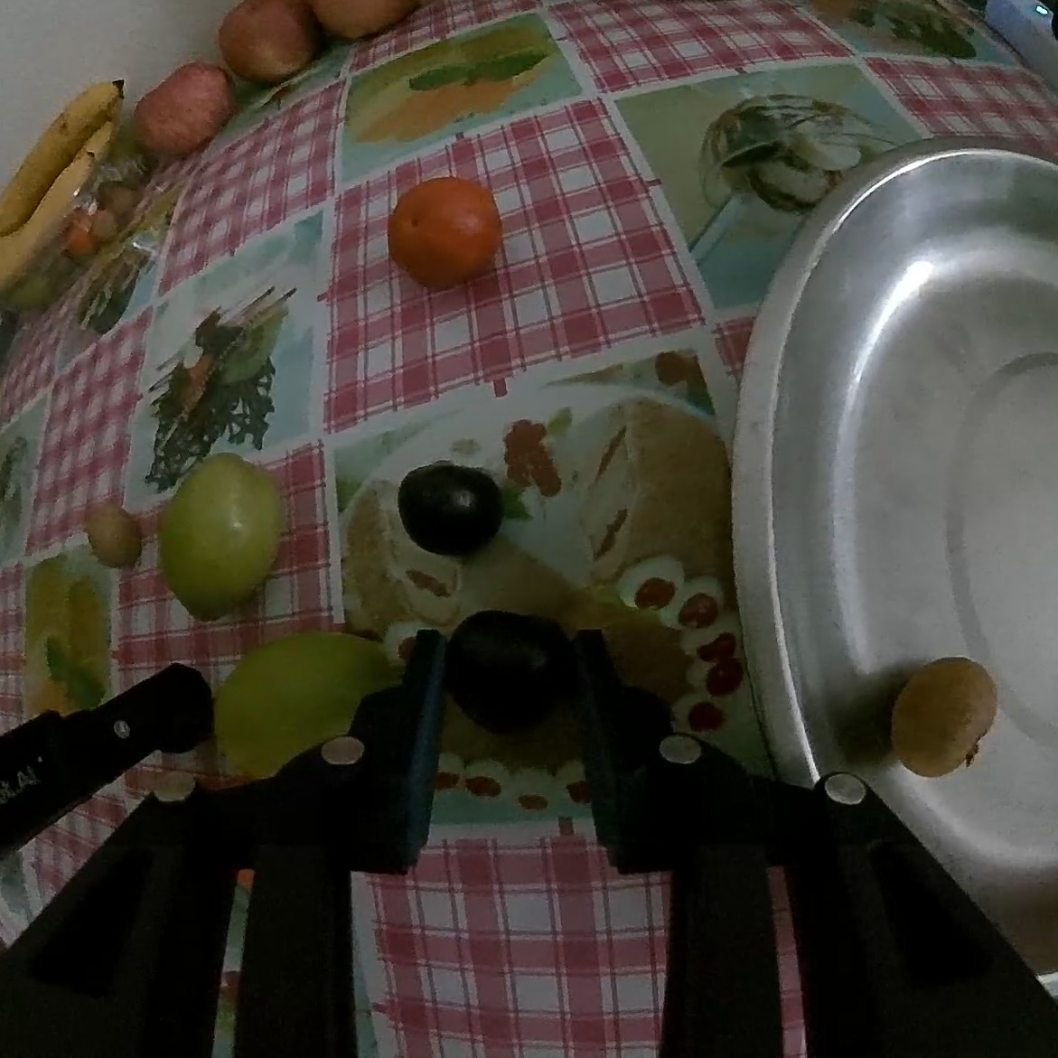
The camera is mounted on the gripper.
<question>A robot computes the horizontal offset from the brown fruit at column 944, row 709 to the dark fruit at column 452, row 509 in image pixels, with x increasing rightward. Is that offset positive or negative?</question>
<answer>negative</answer>
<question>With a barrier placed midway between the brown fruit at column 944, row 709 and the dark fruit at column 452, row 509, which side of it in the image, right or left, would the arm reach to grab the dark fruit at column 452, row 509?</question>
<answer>left</answer>
